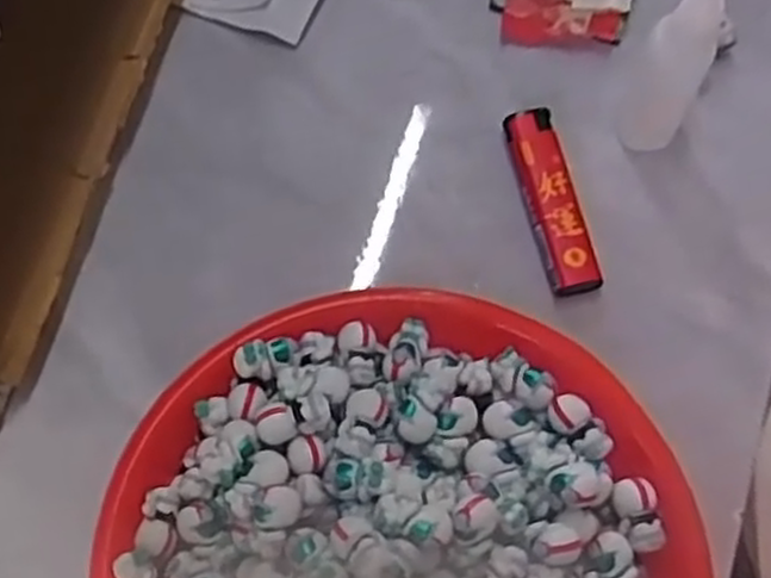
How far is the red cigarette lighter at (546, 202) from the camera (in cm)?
35.4
